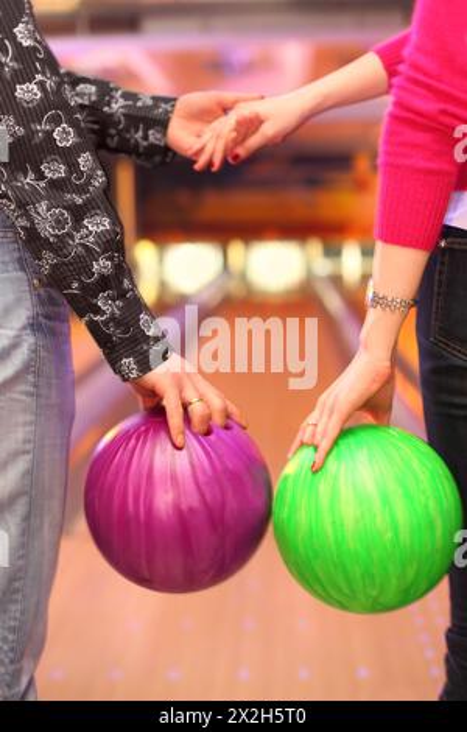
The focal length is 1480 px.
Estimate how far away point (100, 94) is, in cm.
198.4
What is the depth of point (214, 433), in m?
1.778
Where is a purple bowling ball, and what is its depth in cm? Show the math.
Position in the image: (176, 503)
Edges: (86, 488), (268, 519)
Apparent size = sqrt((268 - 86)^2 + (519 - 488)^2) = 185 px
Real size: about 22.0 cm
Distance from the camera = focal length * real size / apparent size = 1480 * 22.0 / 185 = 176.0 cm
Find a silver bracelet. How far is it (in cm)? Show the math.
Position in the image: (388, 301)
Edges: (366, 296), (414, 306)
Apparent size = sqrt((414 - 366)^2 + (306 - 296)^2) = 49 px
Real size: about 5.6 cm
Distance from the camera = focal length * real size / apparent size = 1480 * 5.6 / 49 = 169.1 cm
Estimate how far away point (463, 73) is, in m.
1.594
